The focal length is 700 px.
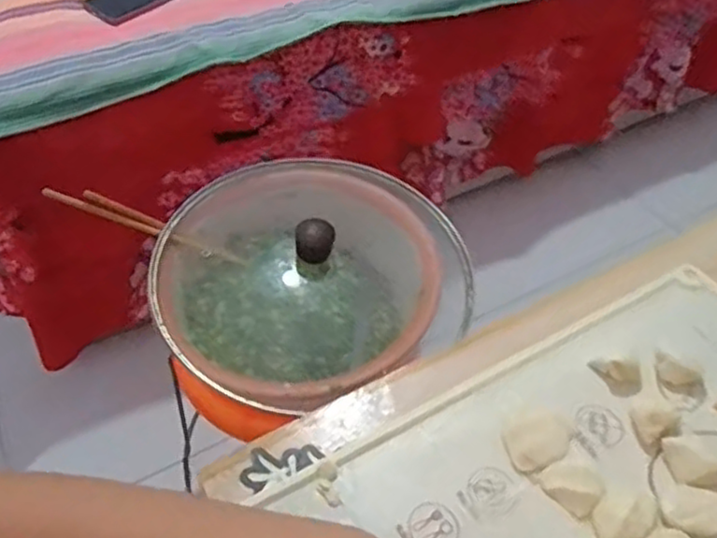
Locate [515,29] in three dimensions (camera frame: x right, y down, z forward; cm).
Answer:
(25.0, -39.0, 112.2)

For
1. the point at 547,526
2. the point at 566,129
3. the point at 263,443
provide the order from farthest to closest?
1. the point at 566,129
2. the point at 263,443
3. the point at 547,526

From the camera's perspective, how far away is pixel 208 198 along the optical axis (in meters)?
0.775

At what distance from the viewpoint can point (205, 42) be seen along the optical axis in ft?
2.863

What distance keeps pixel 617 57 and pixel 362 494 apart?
1.104m

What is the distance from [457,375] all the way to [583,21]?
0.902 metres

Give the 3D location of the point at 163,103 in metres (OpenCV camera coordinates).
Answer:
(-0.257, -0.218, 0.878)

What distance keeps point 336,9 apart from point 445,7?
178 mm

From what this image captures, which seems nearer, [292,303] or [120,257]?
[292,303]

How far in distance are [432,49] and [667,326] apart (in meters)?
0.648

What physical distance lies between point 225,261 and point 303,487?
0.379 metres

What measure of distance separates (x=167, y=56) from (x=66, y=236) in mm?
283

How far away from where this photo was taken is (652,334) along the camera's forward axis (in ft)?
1.757

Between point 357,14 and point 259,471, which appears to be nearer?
point 259,471

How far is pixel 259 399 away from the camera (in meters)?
0.626

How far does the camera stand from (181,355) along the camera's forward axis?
2.076 feet

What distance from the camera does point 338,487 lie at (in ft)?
1.467

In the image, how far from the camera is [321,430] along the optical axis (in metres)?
0.478

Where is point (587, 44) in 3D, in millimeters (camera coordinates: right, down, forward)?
(399, -400, 1236)

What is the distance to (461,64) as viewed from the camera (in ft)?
3.635

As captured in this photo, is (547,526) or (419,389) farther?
(419,389)

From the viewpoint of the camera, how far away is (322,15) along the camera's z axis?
0.935 m

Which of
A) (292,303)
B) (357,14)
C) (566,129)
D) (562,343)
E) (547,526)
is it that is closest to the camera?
(547,526)
